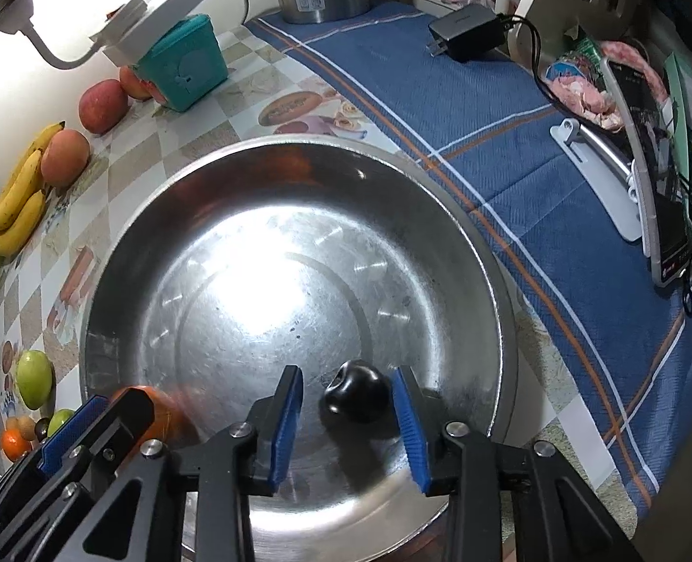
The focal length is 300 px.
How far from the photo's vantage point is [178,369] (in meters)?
0.151

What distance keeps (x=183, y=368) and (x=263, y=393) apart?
2.12 inches

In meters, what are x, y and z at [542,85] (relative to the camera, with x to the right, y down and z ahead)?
(0.196, -0.201, 0.203)

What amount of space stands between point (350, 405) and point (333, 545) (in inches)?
2.86

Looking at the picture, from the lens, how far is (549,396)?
0.408 feet

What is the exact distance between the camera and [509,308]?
111 mm

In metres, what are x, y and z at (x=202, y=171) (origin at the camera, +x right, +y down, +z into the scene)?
(-0.087, -0.068, 0.159)

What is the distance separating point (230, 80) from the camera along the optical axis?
245 millimetres

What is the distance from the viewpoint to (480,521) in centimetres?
3.8

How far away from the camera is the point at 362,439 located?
0.428ft

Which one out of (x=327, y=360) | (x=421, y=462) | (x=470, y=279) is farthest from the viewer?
(x=327, y=360)

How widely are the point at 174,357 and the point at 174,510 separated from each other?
0.123 metres

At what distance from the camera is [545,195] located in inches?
6.46

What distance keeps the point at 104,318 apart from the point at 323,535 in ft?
0.584

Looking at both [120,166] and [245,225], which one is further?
[120,166]

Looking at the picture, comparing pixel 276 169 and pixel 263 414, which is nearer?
pixel 263 414

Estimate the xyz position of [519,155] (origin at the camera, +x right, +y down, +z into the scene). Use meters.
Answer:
(0.125, -0.093, 0.177)

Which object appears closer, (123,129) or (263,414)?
(263,414)

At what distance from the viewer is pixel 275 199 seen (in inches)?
6.86

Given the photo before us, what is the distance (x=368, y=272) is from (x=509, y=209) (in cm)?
9.9

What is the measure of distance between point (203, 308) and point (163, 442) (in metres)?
0.081

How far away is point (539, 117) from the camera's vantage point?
19.1 centimetres

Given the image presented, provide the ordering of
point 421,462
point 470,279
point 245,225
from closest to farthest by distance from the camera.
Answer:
point 421,462 → point 470,279 → point 245,225
